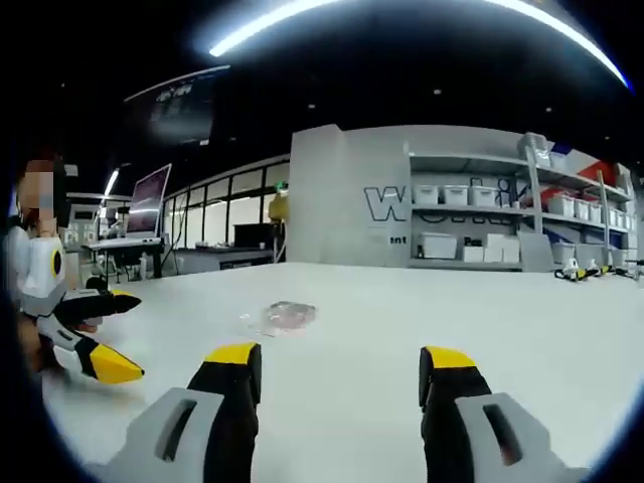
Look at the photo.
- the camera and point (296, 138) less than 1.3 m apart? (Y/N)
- N
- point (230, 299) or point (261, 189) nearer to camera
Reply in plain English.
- Point (230, 299) is closer.
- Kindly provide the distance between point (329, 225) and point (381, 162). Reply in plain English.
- approx 1.14 m
